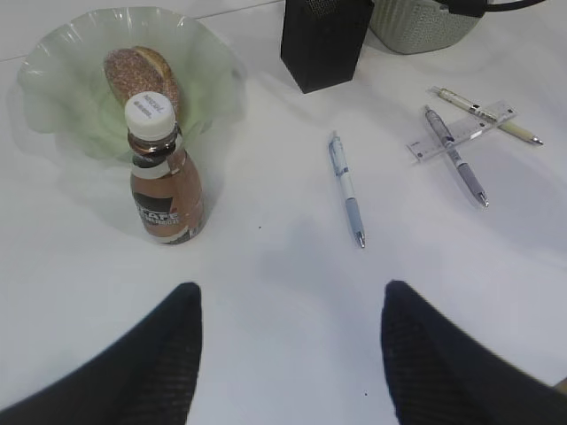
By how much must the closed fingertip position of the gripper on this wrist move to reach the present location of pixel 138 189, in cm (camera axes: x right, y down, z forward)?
(-11.8, -3.9, 22.6)

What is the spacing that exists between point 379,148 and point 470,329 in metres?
0.217

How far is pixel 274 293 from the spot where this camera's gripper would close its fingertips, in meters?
0.292

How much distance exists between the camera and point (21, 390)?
1.133 ft

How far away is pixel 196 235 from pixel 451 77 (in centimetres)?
40.0

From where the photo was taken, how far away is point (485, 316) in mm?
417

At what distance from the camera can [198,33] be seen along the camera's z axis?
19.77 inches

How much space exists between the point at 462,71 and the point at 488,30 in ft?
0.354

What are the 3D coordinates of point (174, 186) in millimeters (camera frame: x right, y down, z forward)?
(-86, -9, 344)

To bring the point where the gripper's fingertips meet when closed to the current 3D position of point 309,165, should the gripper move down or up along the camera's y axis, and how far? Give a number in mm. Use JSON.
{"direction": "up", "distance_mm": 68}

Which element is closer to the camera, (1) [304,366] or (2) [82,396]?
(2) [82,396]

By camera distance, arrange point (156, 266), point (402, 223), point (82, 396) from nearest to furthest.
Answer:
point (82, 396) → point (156, 266) → point (402, 223)

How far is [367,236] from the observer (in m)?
0.448

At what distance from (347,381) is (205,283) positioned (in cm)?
15.1

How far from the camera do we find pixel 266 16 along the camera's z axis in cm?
61.3

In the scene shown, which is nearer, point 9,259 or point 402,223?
point 9,259

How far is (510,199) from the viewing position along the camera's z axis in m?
0.492

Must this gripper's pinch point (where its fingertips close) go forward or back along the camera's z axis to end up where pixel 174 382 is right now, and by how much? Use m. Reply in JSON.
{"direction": "back", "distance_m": 0.026}

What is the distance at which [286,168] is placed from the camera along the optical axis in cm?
48.2

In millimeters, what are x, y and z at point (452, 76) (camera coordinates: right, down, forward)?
(225, -162, 588)

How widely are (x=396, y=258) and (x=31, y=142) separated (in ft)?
1.307

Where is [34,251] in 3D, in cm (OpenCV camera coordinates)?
(-22.9, 4.9, 40.5)

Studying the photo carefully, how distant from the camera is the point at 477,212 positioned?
0.477 meters

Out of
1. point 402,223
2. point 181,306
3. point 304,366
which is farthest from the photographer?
point 402,223

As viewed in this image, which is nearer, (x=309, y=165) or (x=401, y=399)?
(x=401, y=399)

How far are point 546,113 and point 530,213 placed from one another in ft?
0.544

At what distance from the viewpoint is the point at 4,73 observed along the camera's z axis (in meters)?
0.510
